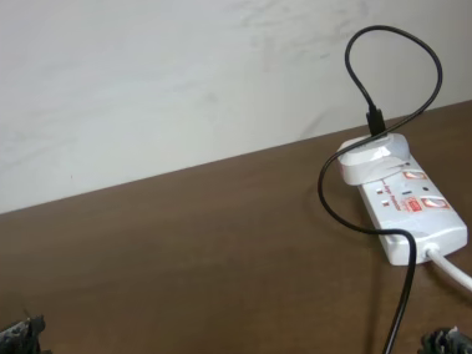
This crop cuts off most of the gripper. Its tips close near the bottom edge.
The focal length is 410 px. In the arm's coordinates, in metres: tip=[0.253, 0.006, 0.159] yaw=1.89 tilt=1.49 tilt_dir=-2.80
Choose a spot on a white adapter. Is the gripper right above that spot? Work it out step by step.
White adapter: pixel (407, 205)
Spot straight below the gripper: below the image
Gap right in the image ~ 0.115 m
Gap up in the image ~ 0.249 m
Image right, in the arm's axes = (cos(yaw), sin(yaw)) = (cos(1.89), sin(1.89)) = (-0.314, 0.949)
Image up, in the arm's axes = (-sin(yaw), cos(yaw)) = (-0.949, -0.314)
Move = gap right * image right + gap up * image up = 0.115 * (-0.314, 0.949) + 0.249 * (-0.949, -0.314) = (-0.272, 0.031) m
Target = tip + move = (0.253, 0.006) + (-0.272, 0.031) = (-0.019, 0.037) m
Distance to move = sqrt((-0.272)**2 + 0.031**2) = 0.274 m
Lined up (within 0.02 m)? 0.274 >= 0.02, so no
